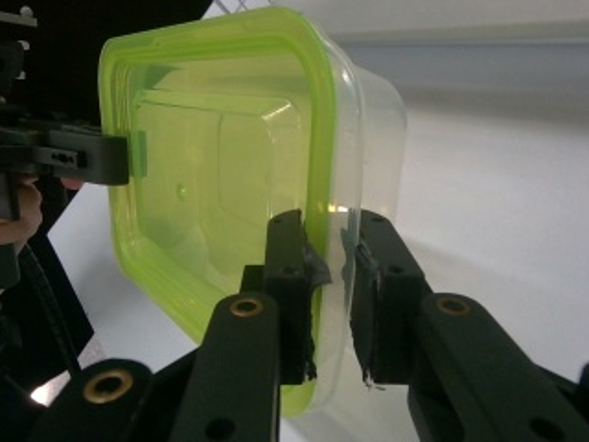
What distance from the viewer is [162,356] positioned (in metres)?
0.263

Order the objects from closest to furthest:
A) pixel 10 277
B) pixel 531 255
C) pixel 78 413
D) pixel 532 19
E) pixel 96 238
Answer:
pixel 78 413
pixel 531 255
pixel 532 19
pixel 10 277
pixel 96 238

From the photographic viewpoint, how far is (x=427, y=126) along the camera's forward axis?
219mm

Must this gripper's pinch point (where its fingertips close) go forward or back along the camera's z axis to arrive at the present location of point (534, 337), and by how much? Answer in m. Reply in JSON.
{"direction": "forward", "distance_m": 0.034}

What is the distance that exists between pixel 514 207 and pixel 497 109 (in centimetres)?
5.6

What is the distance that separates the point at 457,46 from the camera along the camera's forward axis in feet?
0.757

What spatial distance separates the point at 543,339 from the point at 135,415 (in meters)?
0.147

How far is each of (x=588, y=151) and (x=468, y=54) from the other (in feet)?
0.300

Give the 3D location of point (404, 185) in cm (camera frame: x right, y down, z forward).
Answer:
(5.8, -1.9, 21.1)

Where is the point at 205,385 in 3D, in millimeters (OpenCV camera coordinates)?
(-12, 21, 52)

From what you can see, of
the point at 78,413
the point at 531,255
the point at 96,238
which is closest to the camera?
the point at 78,413

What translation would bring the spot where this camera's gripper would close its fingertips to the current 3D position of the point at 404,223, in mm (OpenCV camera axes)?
(47, -5, 88)

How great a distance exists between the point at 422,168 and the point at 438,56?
78 millimetres

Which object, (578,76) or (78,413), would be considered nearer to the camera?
(78,413)

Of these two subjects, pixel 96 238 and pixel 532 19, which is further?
pixel 96 238

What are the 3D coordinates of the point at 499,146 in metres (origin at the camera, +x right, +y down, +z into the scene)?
(0.097, -0.035, 0.188)

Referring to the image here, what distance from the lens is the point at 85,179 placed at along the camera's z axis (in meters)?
0.203

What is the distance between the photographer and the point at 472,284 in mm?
168

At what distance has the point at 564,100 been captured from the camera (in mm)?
180

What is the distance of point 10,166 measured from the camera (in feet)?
0.626

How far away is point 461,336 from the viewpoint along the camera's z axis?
63 millimetres

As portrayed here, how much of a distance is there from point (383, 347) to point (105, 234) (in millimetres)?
381

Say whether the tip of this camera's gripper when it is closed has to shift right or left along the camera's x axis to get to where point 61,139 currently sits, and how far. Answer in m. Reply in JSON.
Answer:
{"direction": "left", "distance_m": 0.123}

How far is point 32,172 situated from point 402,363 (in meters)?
0.199

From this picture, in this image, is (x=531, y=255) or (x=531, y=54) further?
(x=531, y=54)

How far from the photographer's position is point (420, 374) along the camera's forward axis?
0.072 m

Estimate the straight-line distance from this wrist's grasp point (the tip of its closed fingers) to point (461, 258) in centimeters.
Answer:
9.1
